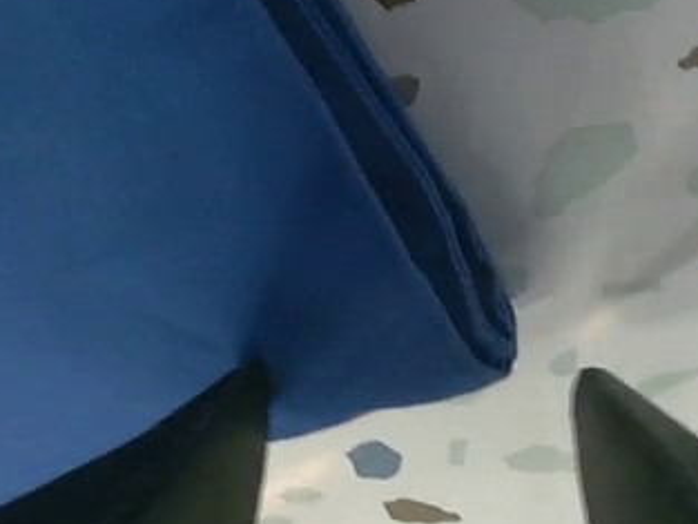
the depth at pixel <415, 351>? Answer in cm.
The depth is 13.4cm.

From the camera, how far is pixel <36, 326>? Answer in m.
Its depth is about 0.151m.

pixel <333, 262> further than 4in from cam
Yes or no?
yes

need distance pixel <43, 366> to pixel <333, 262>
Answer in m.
Somewhere around 0.062m.

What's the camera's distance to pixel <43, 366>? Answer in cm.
15.9cm.

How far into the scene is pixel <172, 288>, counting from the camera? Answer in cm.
Close to 14.2cm.

